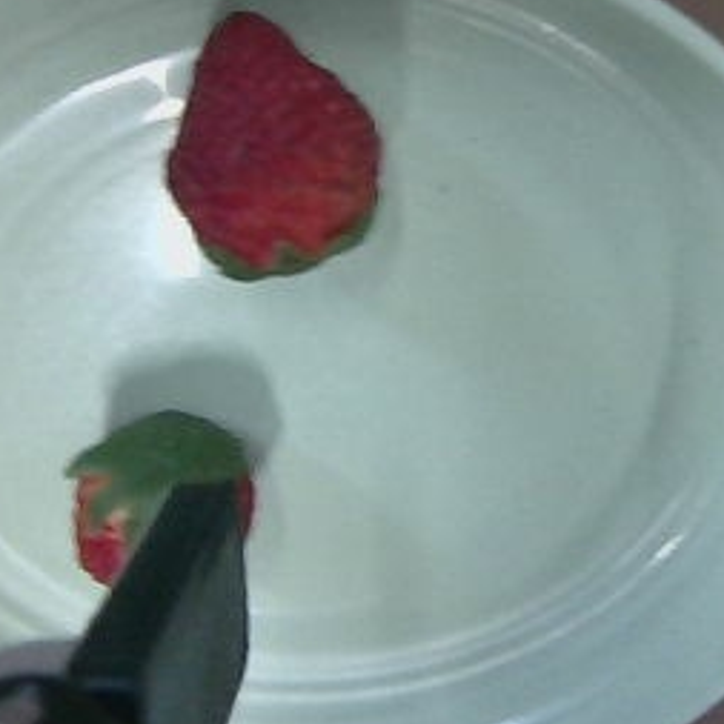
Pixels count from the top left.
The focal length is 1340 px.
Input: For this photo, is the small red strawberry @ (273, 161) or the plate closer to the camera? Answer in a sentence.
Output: The small red strawberry is closer.
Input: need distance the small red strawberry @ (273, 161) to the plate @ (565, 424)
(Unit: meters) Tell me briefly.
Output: Looks like 0.087m.
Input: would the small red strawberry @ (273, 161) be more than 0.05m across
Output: No.
